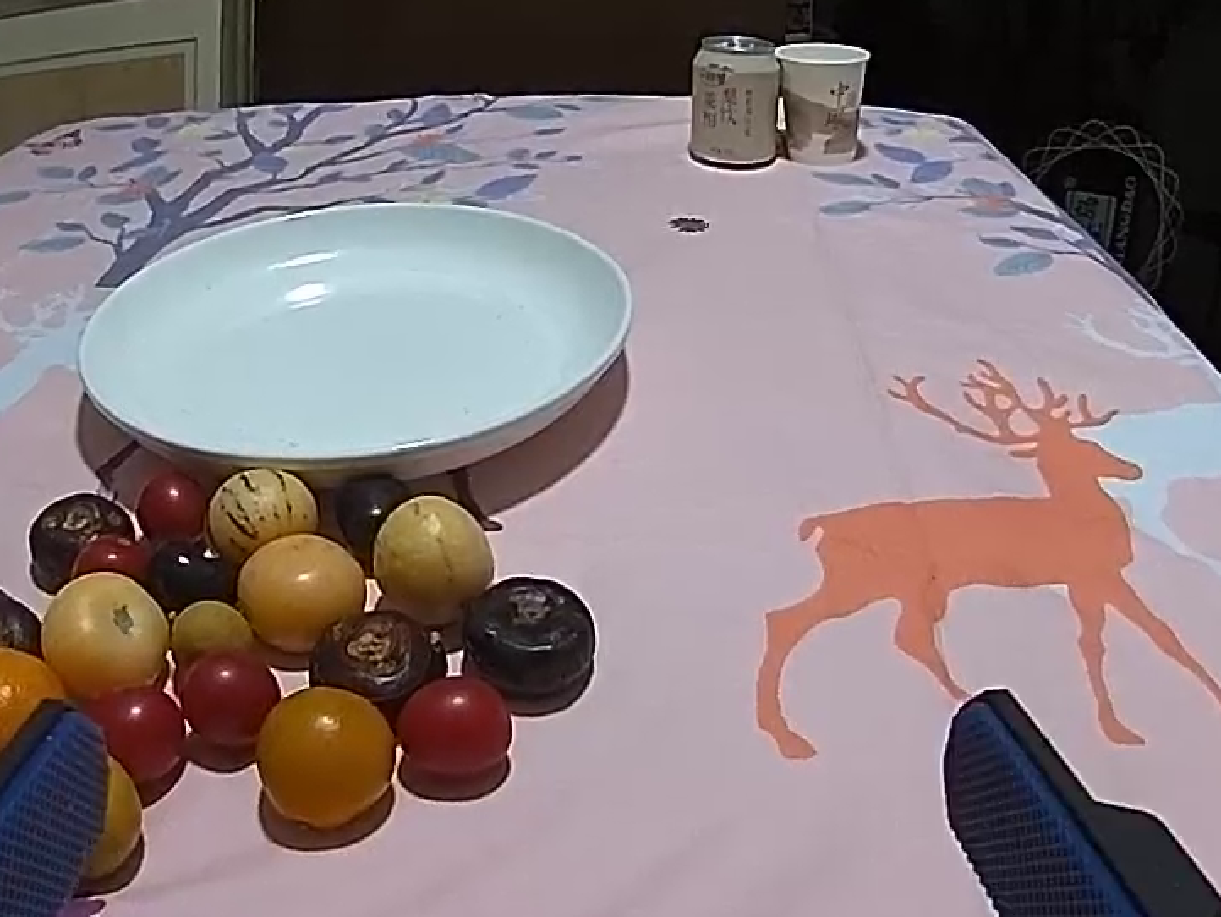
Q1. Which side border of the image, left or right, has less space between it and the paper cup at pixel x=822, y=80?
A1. Right

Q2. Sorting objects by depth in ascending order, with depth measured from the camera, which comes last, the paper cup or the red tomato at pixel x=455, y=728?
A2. The paper cup

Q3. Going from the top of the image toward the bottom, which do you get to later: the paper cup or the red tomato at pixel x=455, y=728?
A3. The red tomato

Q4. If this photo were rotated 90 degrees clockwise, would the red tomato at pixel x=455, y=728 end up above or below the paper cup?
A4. Above

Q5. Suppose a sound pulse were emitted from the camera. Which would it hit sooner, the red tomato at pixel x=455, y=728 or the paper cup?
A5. The red tomato

